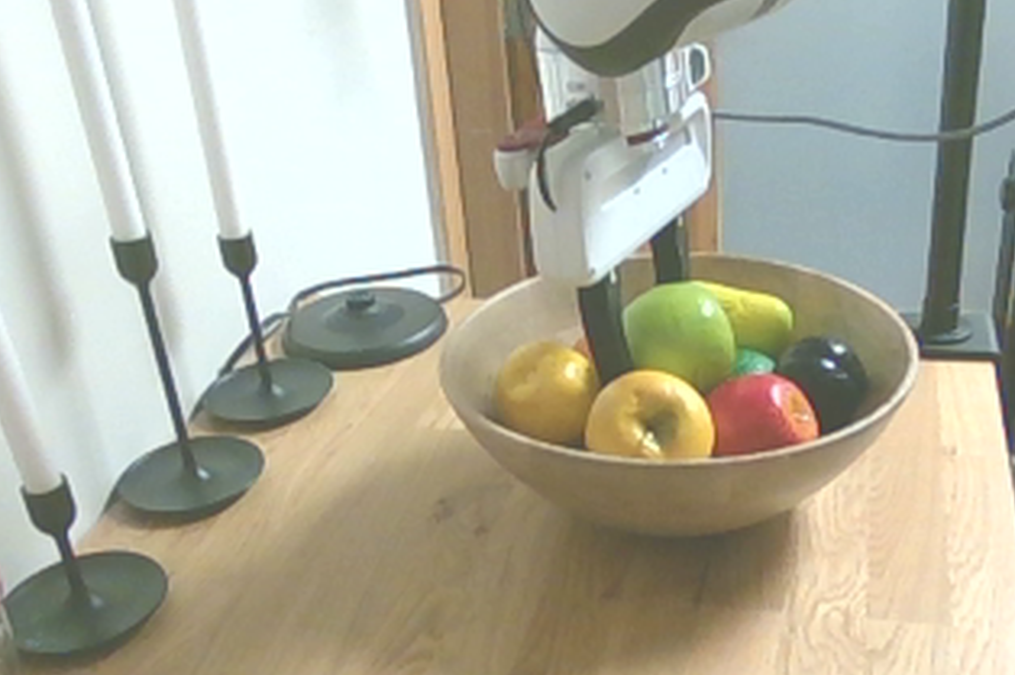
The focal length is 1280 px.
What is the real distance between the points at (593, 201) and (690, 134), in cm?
14.9
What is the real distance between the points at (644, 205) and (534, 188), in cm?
9.2
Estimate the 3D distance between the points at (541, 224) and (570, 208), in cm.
2.2
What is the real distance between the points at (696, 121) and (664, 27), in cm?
25.0
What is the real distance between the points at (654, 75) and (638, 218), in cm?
8.7
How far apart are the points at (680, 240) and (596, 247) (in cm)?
13.5
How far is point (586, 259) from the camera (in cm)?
73.5
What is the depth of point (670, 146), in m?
0.826
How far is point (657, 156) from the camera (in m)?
0.810
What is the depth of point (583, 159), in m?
0.722
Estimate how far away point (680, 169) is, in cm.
83.6
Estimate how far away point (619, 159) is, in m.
0.759
